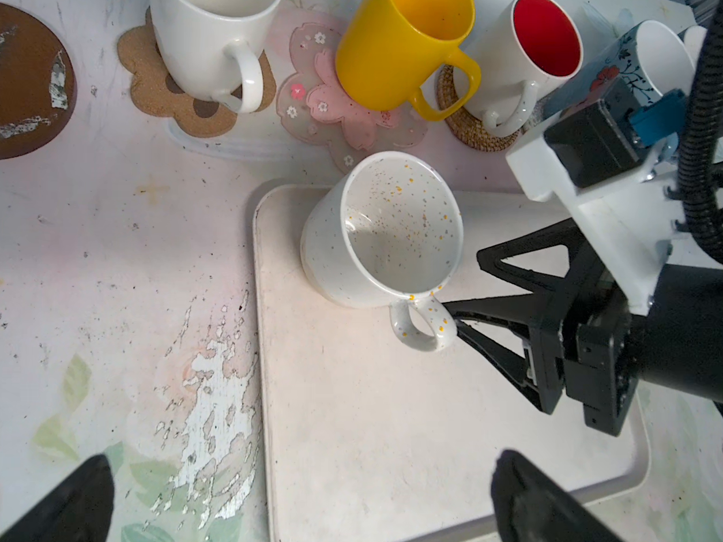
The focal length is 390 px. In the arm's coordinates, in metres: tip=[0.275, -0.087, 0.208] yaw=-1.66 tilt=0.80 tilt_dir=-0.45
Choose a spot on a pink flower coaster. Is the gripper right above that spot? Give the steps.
Pink flower coaster: at (336, 119)
Spot straight below the gripper: (210, 385)
Error right in the image: about 0.100 m
Error up in the image: about 0.215 m
Image right, in the arm's axes = (cos(yaw), sin(yaw)) = (cos(-1.66), sin(-1.66)) = (-0.089, -0.996)
Image up, in the arm's axes = (-sin(yaw), cos(yaw)) = (0.996, -0.089)
Move = error right * image right + error up * image up = 0.100 * (-0.089, -0.996) + 0.215 * (0.996, -0.089) = (0.205, -0.119) m
New position = tip + move = (0.275, -0.087) + (0.205, -0.119) = (0.480, -0.206) m
Distance to move = sqrt(0.205^2 + (-0.119)^2) = 0.237 m
Lined up (within 0.02 m)? 0.237 >= 0.02, so no
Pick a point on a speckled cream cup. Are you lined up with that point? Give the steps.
Speckled cream cup: at (381, 232)
Spot straight below the gripper: (210, 385)
Error right in the image: about 0.135 m
Error up in the image: about 0.112 m
Image right, in the arm's axes = (cos(yaw), sin(yaw)) = (cos(-1.66), sin(-1.66)) = (-0.089, -0.996)
Image up, in the arm's axes = (-sin(yaw), cos(yaw)) = (0.996, -0.089)
Move = error right * image right + error up * image up = 0.135 * (-0.089, -0.996) + 0.112 * (0.996, -0.089) = (0.100, -0.144) m
New position = tip + move = (0.275, -0.087) + (0.100, -0.144) = (0.375, -0.231) m
Distance to move = sqrt(0.100^2 + (-0.144)^2) = 0.175 m
Lined up (within 0.02 m)? 0.175 >= 0.02, so no
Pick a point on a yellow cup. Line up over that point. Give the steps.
Yellow cup: at (405, 24)
Spot straight below the gripper: (210, 385)
Error right in the image: about 0.112 m
Error up in the image: about 0.235 m
Image right, in the arm's axes = (cos(yaw), sin(yaw)) = (cos(-1.66), sin(-1.66)) = (-0.089, -0.996)
Image up, in the arm's axes = (-sin(yaw), cos(yaw)) = (0.996, -0.089)
Move = error right * image right + error up * image up = 0.112 * (-0.089, -0.996) + 0.235 * (0.996, -0.089) = (0.224, -0.132) m
New position = tip + move = (0.275, -0.087) + (0.224, -0.132) = (0.499, -0.219) m
Distance to move = sqrt(0.224^2 + (-0.132)^2) = 0.260 m
Lined up to begin with (within 0.02 m)? 0.260 >= 0.02, so no
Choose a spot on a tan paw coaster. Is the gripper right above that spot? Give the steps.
Tan paw coaster: at (192, 109)
Spot straight below the gripper: (210, 385)
Error right in the image: about -0.027 m
Error up in the image: about 0.196 m
Image right, in the arm's axes = (cos(yaw), sin(yaw)) = (cos(-1.66), sin(-1.66)) = (-0.089, -0.996)
Image up, in the arm's axes = (-sin(yaw), cos(yaw)) = (0.996, -0.089)
Move = error right * image right + error up * image up = -0.027 * (-0.089, -0.996) + 0.196 * (0.996, -0.089) = (0.198, 0.009) m
New position = tip + move = (0.275, -0.087) + (0.198, 0.009) = (0.473, -0.078) m
Distance to move = sqrt(0.198^2 + 0.009^2) = 0.198 m
Lined up (within 0.02 m)? 0.198 >= 0.02, so no
